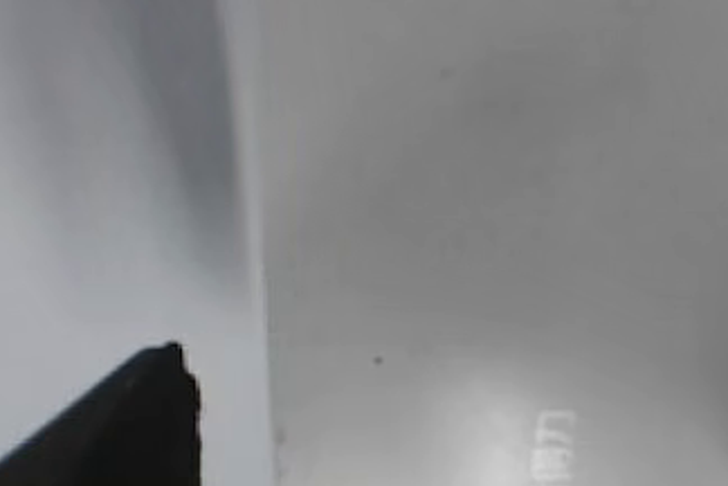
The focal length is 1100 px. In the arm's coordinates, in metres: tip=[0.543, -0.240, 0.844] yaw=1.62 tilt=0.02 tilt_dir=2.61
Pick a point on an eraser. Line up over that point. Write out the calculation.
Eraser: pixel (538, 178)
Going straight down, the gripper lands at: (505, 385)
Error right in the picture ≈ 0.004 m
Error up in the picture ≈ 0.024 m
Picture right, in the arm's axes = (cos(yaw), sin(yaw)) = (cos(1.62), sin(1.62)) = (-0.049, 0.999)
Picture up, in the arm's axes = (-sin(yaw), cos(yaw)) = (-0.999, -0.049)
Move = error right × picture right + error up × picture up = 0.004 × (-0.049, 0.999) + 0.024 × (-0.999, -0.049) = (-0.024, 0.003) m
New position = tip + move = (0.543, -0.240) + (-0.024, 0.003) = (0.519, -0.237) m
Length of the move = √((-0.024)² + 0.003²) = 0.024 m
Lined up to begin with (within 0.02 m)? 0.024 ≥ 0.02, so no
